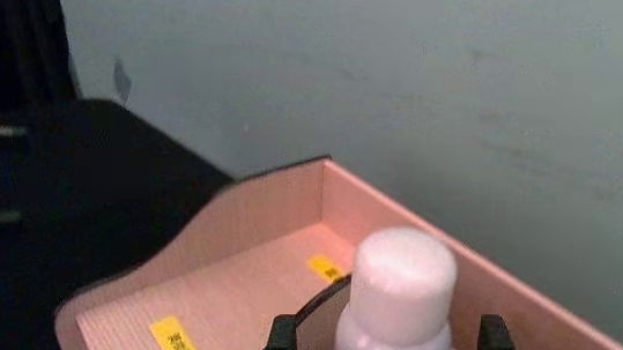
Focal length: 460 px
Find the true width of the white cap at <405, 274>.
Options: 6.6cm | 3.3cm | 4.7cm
3.3cm
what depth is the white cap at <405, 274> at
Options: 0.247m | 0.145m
0.145m
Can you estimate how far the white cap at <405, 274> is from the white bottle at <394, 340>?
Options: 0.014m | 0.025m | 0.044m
0.025m
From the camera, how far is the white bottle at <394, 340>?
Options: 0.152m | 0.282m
0.152m
